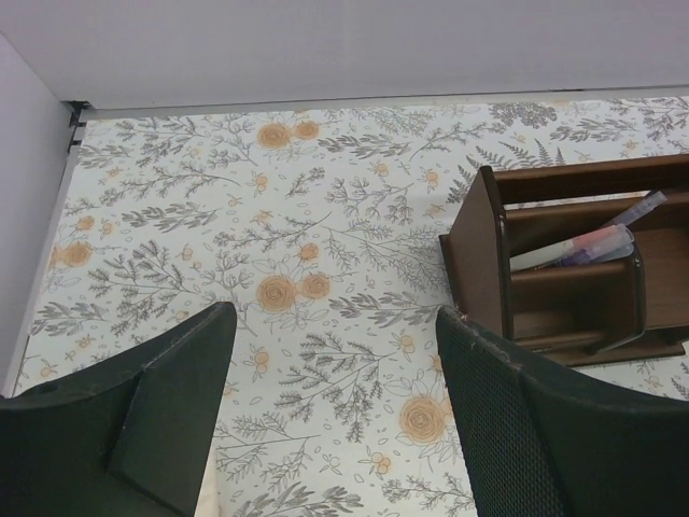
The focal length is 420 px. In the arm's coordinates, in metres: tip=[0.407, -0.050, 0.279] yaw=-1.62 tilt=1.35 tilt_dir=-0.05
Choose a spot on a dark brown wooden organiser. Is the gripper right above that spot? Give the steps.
Dark brown wooden organiser: pixel (614, 311)
Where the gripper would land: (333, 411)
Gap right in the image: about 0.223 m
Gap up in the image: about 0.066 m
Image right, in the arm's axes = (cos(yaw), sin(yaw)) = (cos(-1.62), sin(-1.62)) = (-0.049, -0.999)
Image up, in the arm's axes = (-sin(yaw), cos(yaw)) = (0.999, -0.049)
Move = gap right * image right + gap up * image up = 0.223 * (-0.049, -0.999) + 0.066 * (0.999, -0.049) = (0.055, -0.226) m
Target = tip + move = (0.407, -0.050) + (0.055, -0.226) = (0.462, -0.276) m
Length of the move = sqrt(0.055^2 + (-0.226)^2) = 0.233 m
Lined up (within 0.02 m)? 0.233 >= 0.02, so no
